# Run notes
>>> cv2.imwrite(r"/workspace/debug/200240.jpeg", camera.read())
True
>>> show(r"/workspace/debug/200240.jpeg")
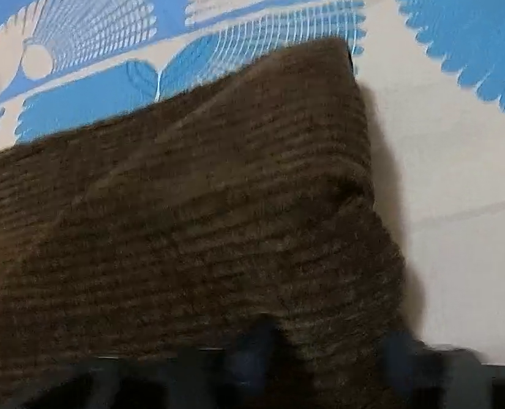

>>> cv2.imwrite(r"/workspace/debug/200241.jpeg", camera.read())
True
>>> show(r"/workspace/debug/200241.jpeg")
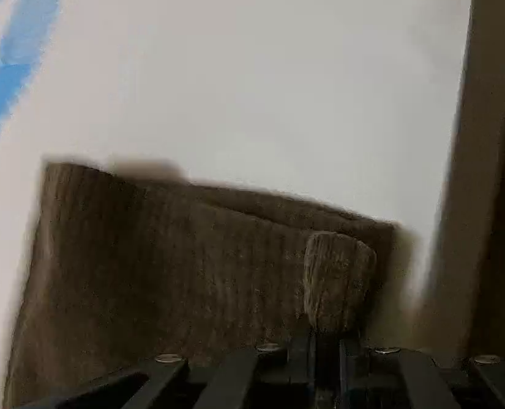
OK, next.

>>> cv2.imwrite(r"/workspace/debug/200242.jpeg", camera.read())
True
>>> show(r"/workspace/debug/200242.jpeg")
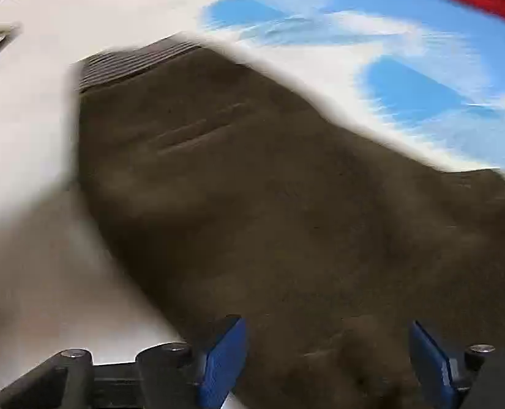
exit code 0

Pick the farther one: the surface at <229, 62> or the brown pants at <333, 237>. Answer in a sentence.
Of the surface at <229, 62> and the brown pants at <333, 237>, the more distant from the viewpoint is the surface at <229, 62>.

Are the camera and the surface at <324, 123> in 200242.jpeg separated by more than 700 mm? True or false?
False.

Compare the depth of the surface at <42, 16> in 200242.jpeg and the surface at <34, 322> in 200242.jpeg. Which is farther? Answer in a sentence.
Measured from the camera, the farther of the surface at <42, 16> in 200242.jpeg and the surface at <34, 322> in 200242.jpeg is the surface at <42, 16> in 200242.jpeg.

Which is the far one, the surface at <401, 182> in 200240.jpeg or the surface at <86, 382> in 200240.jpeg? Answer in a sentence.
For the surface at <401, 182> in 200240.jpeg versus the surface at <86, 382> in 200240.jpeg, the deeper object is the surface at <401, 182> in 200240.jpeg.

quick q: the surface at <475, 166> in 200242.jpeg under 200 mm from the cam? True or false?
False.

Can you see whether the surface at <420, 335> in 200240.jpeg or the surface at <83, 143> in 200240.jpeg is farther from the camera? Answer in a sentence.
Checking the surface at <420, 335> in 200240.jpeg against the surface at <83, 143> in 200240.jpeg, the farther from the camera turns out to be the surface at <83, 143> in 200240.jpeg.

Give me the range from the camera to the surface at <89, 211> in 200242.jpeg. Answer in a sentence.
Seen from the camera, the surface at <89, 211> in 200242.jpeg lies at a depth of 301 mm.

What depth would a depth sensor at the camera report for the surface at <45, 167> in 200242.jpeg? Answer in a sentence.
As far as I can tell, the surface at <45, 167> in 200242.jpeg is 339 mm from the camera.

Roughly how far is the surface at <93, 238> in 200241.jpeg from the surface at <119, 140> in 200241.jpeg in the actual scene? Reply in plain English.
Straight-line distance, the surface at <93, 238> in 200241.jpeg to the surface at <119, 140> in 200241.jpeg: 103 mm.

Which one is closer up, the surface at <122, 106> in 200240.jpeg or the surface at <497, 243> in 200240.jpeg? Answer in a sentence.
For the surface at <122, 106> in 200240.jpeg versus the surface at <497, 243> in 200240.jpeg, closer to the camera is the surface at <497, 243> in 200240.jpeg.

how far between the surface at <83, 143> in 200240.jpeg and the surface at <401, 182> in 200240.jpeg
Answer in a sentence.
The Euclidean distance from the surface at <83, 143> in 200240.jpeg to the surface at <401, 182> in 200240.jpeg measures 164 mm.

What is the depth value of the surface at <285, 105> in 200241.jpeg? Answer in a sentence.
The surface at <285, 105> in 200241.jpeg is at a depth of 218 mm.

